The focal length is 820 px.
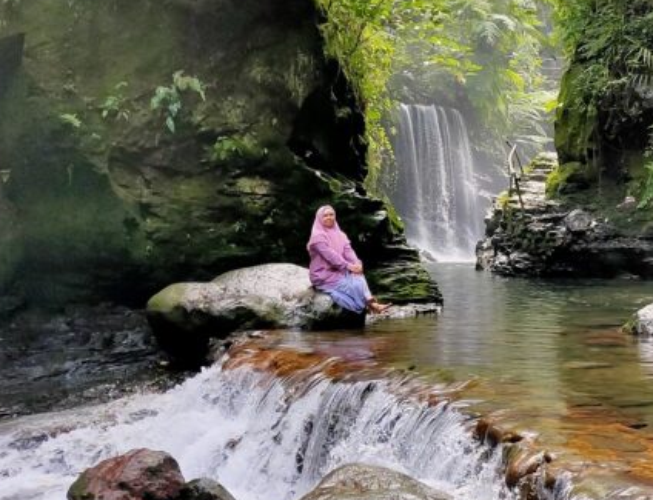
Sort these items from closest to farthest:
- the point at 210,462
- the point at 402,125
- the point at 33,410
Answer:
the point at 210,462 → the point at 33,410 → the point at 402,125

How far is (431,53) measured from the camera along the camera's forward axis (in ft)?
110

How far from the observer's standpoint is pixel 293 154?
1258cm

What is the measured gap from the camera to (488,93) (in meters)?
35.2

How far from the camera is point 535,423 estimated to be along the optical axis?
5.05m

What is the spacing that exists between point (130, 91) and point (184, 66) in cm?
87

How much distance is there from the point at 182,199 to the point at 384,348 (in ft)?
15.4

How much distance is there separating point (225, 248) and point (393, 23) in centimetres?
891

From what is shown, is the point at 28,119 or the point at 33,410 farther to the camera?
the point at 28,119

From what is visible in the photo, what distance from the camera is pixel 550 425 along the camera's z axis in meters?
5.00

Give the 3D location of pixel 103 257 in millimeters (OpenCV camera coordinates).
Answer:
(-3092, 118, 11794)

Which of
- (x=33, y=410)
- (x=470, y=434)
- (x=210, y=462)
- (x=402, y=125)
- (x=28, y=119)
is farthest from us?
(x=402, y=125)

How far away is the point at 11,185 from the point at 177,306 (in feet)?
10.6

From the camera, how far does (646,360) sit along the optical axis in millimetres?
7314

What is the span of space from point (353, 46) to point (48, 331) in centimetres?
685

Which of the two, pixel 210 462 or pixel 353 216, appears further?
pixel 353 216

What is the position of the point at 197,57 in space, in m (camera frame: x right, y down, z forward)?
(-1.87, -2.82, 12.38)

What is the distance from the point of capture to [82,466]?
24.5 ft

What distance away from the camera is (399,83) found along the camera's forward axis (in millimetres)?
34682

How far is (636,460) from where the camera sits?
4239 millimetres

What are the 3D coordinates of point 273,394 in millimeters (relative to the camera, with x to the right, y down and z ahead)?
(-475, 1317, 7470)

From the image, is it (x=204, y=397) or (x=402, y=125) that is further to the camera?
(x=402, y=125)

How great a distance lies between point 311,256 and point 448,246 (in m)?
22.2
